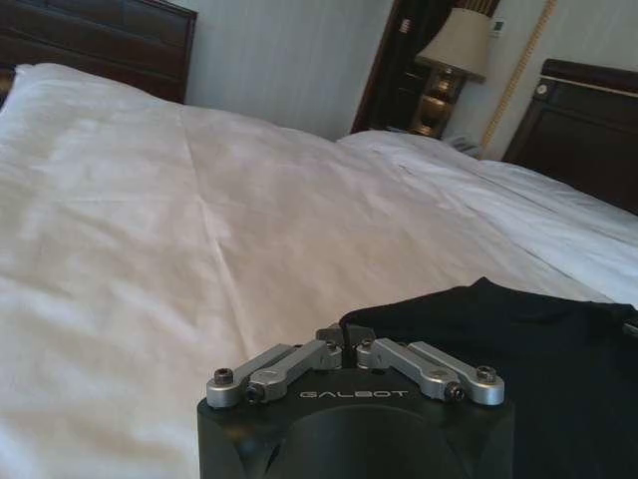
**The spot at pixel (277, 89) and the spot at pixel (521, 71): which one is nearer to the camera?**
Looking at the spot at pixel (277, 89) and the spot at pixel (521, 71), the camera sits closer to the spot at pixel (521, 71).

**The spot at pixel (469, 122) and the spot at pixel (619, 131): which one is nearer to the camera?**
Looking at the spot at pixel (469, 122) and the spot at pixel (619, 131), the camera sits closer to the spot at pixel (619, 131).

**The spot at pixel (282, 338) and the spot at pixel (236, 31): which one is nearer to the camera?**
Looking at the spot at pixel (282, 338) and the spot at pixel (236, 31), the camera sits closer to the spot at pixel (282, 338).

